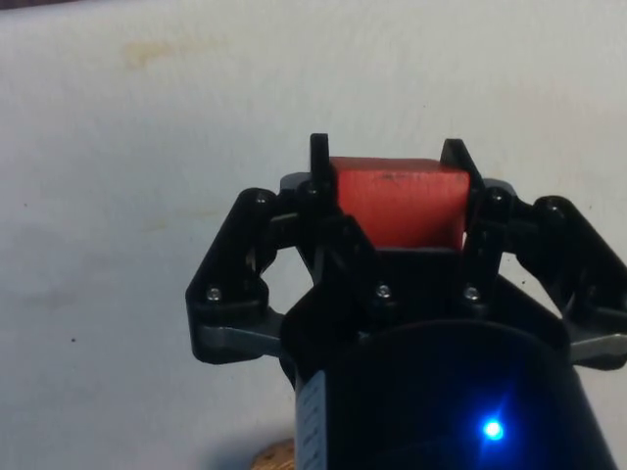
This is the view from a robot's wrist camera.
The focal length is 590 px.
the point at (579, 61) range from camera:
48 centimeters
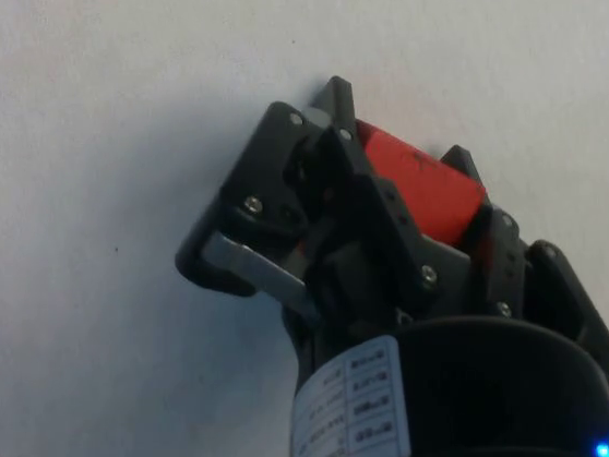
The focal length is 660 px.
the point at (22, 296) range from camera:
23 centimeters
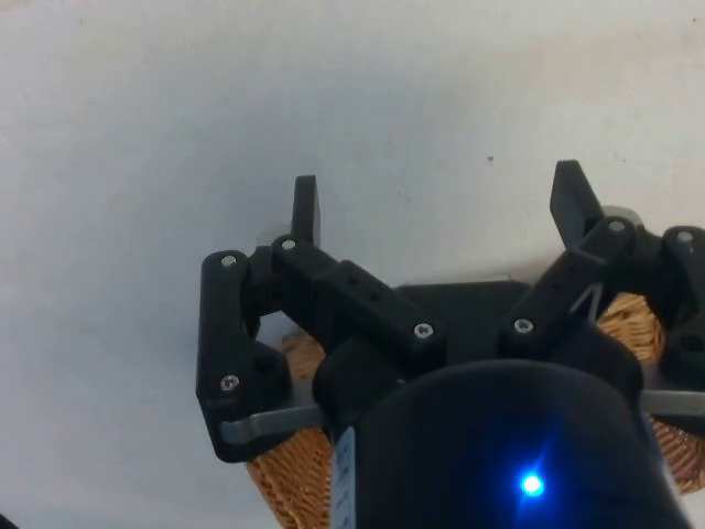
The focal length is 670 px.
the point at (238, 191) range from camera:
36 centimeters
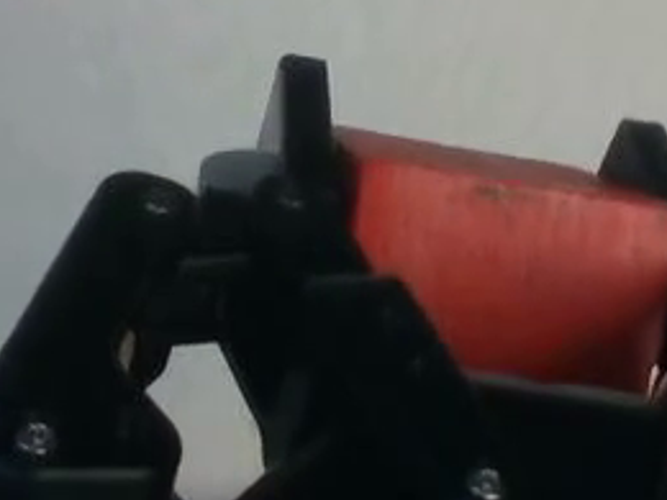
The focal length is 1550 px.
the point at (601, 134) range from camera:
53 centimeters
